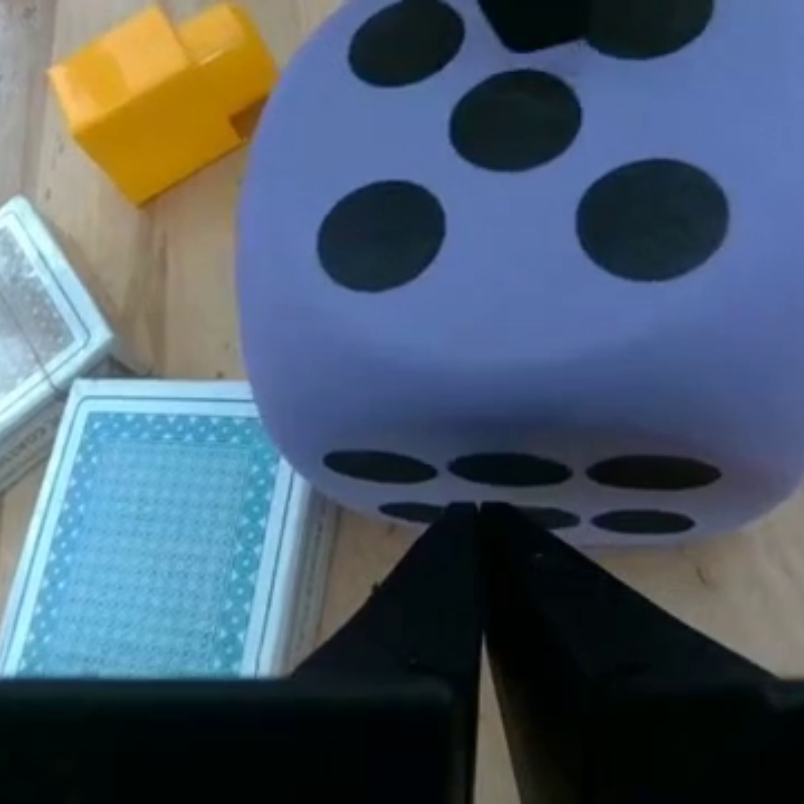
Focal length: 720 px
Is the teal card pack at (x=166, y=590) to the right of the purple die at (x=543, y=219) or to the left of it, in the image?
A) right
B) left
B)
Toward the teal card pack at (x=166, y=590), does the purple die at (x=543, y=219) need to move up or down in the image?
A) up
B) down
B)
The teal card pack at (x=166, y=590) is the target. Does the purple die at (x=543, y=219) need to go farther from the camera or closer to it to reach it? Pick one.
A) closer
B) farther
B)
